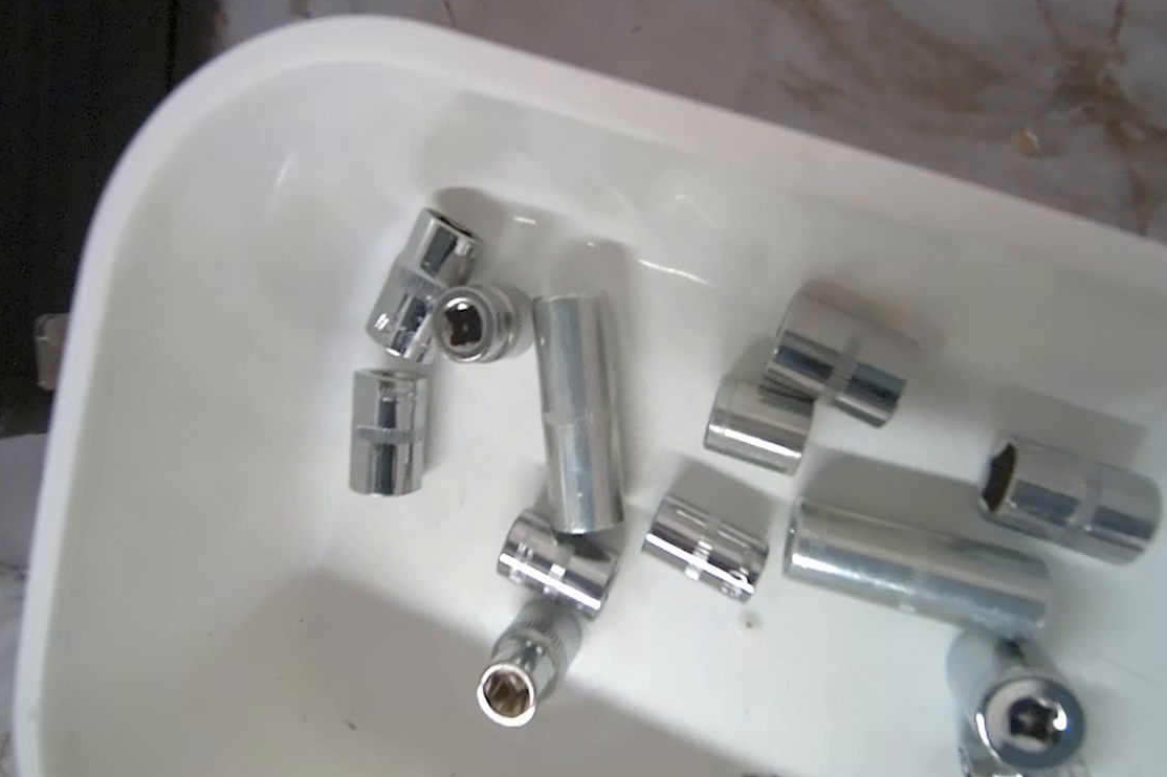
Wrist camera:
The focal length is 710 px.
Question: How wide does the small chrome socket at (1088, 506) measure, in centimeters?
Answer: 1.6 centimeters.

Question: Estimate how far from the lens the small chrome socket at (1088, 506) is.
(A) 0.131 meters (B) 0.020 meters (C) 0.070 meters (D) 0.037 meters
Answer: (A)

